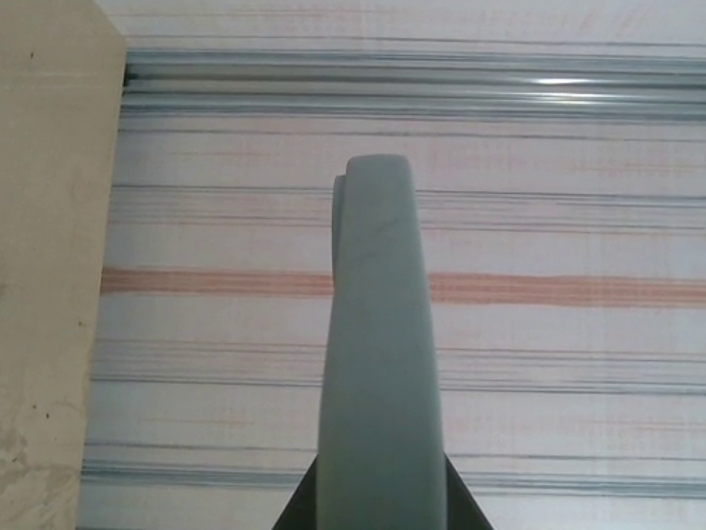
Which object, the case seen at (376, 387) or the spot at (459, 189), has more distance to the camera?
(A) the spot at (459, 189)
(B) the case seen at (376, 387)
A
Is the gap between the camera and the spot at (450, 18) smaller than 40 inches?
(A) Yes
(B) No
A
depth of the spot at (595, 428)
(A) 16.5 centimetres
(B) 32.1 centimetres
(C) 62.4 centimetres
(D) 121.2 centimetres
C
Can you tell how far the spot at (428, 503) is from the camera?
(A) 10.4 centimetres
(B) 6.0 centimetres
B
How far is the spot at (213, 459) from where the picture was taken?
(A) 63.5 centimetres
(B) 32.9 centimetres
A
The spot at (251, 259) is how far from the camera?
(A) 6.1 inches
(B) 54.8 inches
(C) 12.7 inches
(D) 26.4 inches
D
